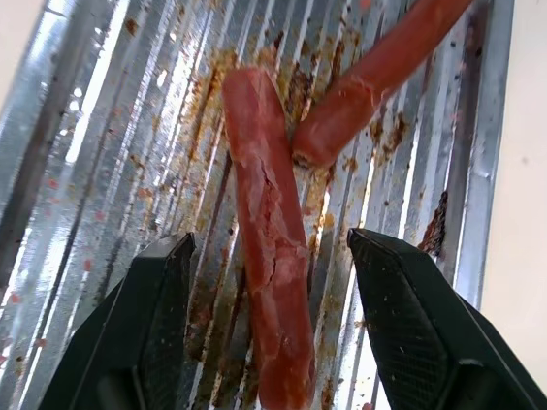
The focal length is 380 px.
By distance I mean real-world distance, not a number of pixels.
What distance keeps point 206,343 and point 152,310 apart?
41mm

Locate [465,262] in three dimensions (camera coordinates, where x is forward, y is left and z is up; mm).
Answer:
(115, -56, -17)

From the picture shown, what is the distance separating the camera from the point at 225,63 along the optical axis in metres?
0.119

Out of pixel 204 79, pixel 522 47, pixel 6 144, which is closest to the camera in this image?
pixel 6 144

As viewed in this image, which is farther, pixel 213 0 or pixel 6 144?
pixel 213 0

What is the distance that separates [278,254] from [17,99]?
0.265ft

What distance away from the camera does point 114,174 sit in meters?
0.108

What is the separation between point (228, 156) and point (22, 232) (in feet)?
0.194

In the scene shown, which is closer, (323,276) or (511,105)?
(323,276)

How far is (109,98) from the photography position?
0.111m

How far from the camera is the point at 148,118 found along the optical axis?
11.3 centimetres

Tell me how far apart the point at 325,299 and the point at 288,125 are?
5.2 cm

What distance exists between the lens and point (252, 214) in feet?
0.317

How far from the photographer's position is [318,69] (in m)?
0.122

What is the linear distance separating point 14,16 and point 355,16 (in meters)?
0.107

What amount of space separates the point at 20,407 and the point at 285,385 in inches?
2.64

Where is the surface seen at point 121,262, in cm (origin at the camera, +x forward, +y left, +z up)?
(10.4, 4.2, -1.6)

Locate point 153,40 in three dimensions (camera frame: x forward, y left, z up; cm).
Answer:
(11.7, 3.7, 5.1)

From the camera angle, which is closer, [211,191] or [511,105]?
[211,191]

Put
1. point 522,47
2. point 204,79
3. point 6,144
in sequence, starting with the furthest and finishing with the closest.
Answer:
point 522,47 → point 204,79 → point 6,144

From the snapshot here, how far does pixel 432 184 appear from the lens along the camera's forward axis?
12.1 cm

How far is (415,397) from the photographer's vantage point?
0.070 m

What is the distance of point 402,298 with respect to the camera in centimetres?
7.6
